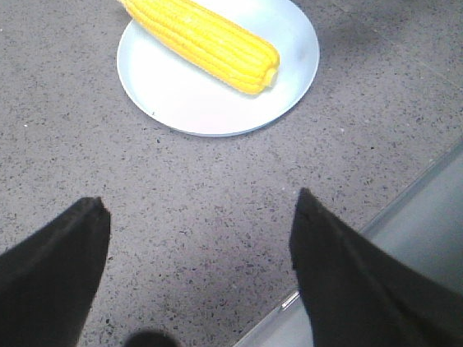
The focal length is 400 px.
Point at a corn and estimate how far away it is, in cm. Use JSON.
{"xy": [211, 42], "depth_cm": 33.5}
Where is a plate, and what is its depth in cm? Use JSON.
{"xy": [171, 90], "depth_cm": 36.8}
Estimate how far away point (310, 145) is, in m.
0.33
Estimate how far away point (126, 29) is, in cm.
38.8
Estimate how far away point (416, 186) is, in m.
0.31
